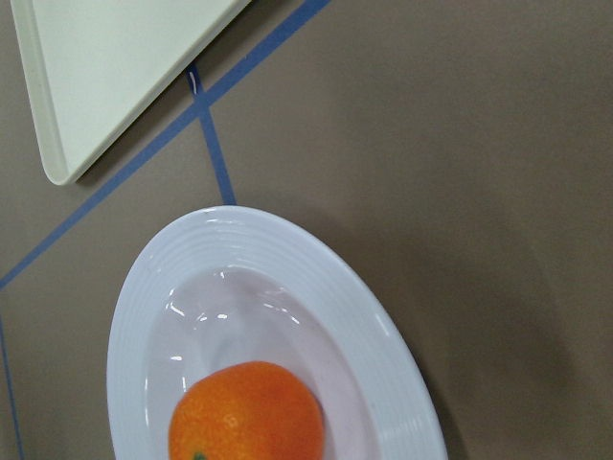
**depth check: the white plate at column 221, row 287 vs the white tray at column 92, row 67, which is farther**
The white tray.

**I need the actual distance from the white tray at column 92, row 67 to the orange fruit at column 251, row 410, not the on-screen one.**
295 mm.

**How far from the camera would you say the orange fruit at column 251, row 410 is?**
186 mm.

